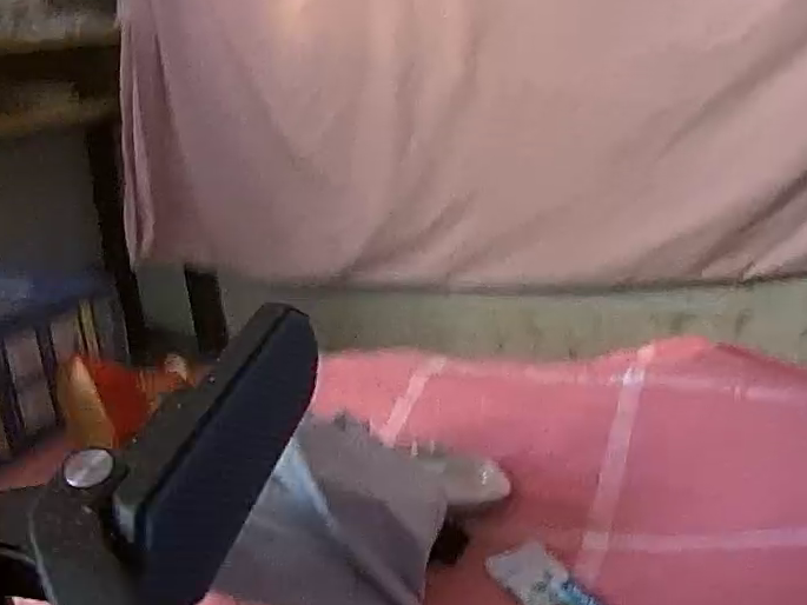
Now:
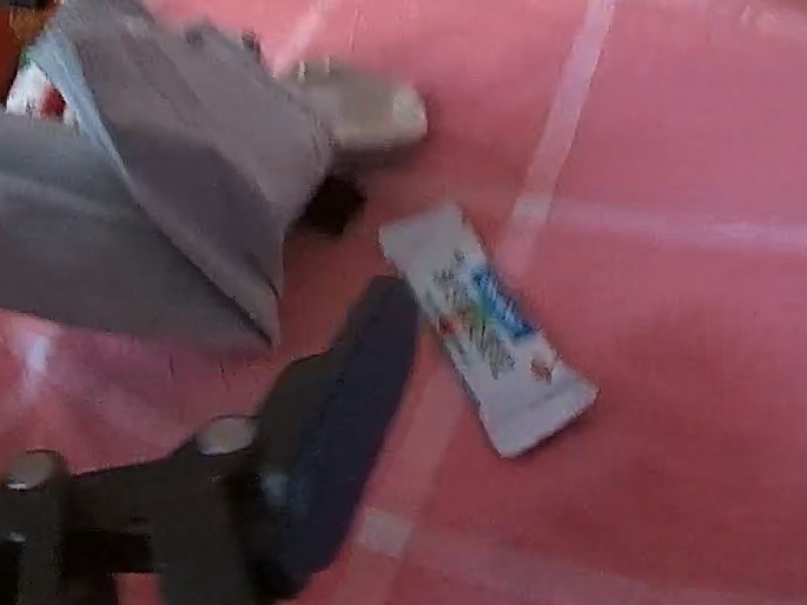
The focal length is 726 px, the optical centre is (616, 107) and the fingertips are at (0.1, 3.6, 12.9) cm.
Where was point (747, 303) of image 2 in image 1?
[761, 580]
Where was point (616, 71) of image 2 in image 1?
[646, 441]
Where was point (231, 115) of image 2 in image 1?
[388, 483]
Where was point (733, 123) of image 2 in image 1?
[736, 469]
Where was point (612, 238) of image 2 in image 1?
[658, 554]
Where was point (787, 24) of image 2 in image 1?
[770, 391]
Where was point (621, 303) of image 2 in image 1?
[670, 590]
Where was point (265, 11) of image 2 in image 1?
[360, 399]
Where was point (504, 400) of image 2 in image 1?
out of view
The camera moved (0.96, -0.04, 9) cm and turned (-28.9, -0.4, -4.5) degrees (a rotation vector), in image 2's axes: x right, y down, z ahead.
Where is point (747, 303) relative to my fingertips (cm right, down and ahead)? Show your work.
In image 1: (761, 580)
Lens distortion: too large to triangulate
Depth ≈ 16.4 cm
Right of the camera ≈ 3.1 cm
Down from the camera ≈ 4.6 cm
Offset = (right, down, depth) − fingertips = (3.1, 4.6, 16.4) − (0.1, 3.6, 12.9) = (3.0, 1.0, 3.5) cm
Between the fingers? no
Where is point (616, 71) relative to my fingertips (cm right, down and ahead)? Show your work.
In image 1: (646, 441)
Lens distortion: large, but it has little effect on this depth
With the camera's turn undone = (646, 441) rotated by (28.9, 0.4, 4.5) degrees = (638, 55)
Parallax in x = 638 − 616 = 22 px
Pixels from centre = 638 − 616 = 22 px
Depth = (focal length × move right − pixels from centre × move ahead) ÷ parallax = (726 × 0.96 − 22 × 9) ÷ 22 = (696.96 − 198) ÷ 22 = 498.96 ÷ 22 = 22.7 cm
Right of the camera = (x − centre x) × depth ÷ focal length = (616 − 616) × 22.7 ÷ 726 = 0.0 cm
Down from the camera = (y − centre y) × depth ÷ focal length = (71 − 107) × 22.7 ÷ 726 = -1.1 cm
Offset = (right, down, depth) − fingertips = (0.0, -1.1, 22.7) − (0.1, 3.6, 12.9) = (-0.1, -4.7, 9.8) cm
Between the fingers? no
